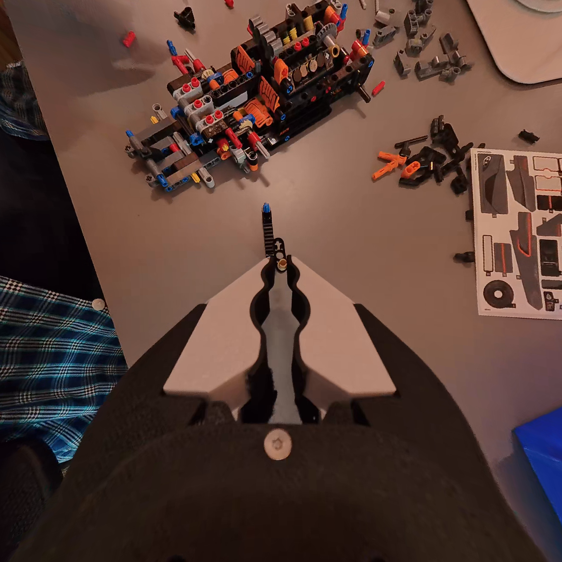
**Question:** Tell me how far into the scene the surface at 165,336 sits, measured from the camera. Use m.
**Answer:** 0.08m

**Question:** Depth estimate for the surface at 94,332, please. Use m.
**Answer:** 0.21m

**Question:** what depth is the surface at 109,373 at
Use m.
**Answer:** 0.23m

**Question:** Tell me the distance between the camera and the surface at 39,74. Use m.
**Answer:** 0.22m

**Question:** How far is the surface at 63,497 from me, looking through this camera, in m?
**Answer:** 0.05m

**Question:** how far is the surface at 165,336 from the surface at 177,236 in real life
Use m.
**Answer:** 0.14m

